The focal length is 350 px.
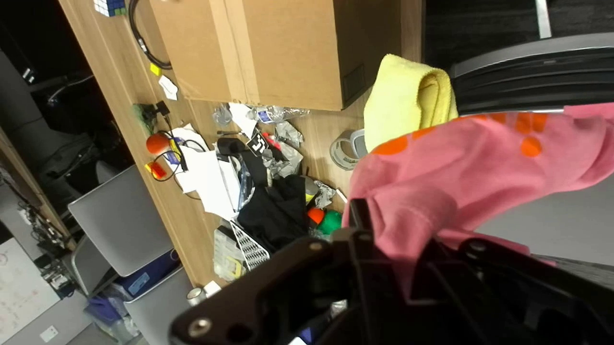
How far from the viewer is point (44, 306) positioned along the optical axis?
3.055 m

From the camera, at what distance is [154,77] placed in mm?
1155

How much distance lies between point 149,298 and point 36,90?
1838 mm

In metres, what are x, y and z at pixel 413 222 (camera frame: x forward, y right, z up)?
(0.131, 0.039, -0.018)

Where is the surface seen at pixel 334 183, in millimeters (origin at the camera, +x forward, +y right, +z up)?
(978, 71, -25)

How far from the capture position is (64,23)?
2.267 meters

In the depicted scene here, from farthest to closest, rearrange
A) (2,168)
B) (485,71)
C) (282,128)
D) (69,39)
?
(2,168)
(69,39)
(282,128)
(485,71)

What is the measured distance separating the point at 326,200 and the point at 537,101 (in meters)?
0.557

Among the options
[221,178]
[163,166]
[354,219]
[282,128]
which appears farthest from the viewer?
[163,166]

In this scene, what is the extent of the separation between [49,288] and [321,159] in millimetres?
3262

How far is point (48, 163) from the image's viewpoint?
2974 millimetres

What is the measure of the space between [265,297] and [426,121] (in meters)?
0.311

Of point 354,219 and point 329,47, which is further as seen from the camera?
point 329,47

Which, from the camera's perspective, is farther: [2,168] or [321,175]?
[2,168]

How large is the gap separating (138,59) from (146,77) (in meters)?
0.061

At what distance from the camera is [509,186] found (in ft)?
0.500

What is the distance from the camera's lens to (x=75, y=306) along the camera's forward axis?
10.707ft

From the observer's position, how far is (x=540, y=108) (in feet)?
2.143

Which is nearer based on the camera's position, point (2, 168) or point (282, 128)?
point (282, 128)

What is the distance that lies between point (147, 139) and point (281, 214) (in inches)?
24.16

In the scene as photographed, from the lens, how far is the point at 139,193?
173.5 cm

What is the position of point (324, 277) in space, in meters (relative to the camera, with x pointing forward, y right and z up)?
(0.119, 0.006, -0.035)

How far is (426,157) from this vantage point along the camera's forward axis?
0.523ft
